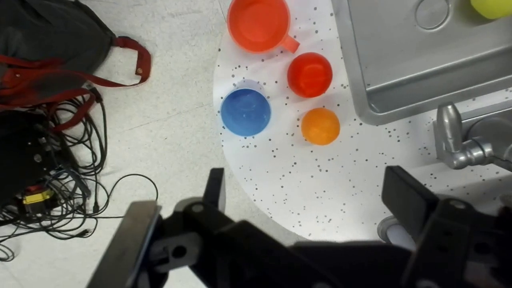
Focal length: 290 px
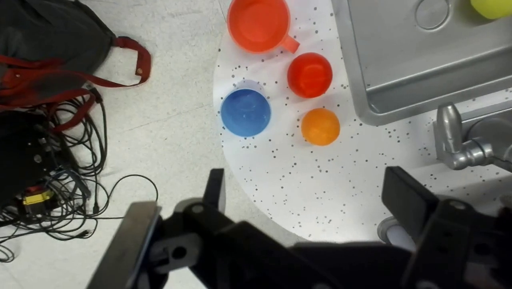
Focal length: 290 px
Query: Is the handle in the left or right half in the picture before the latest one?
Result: Right
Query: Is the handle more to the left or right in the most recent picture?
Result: Right
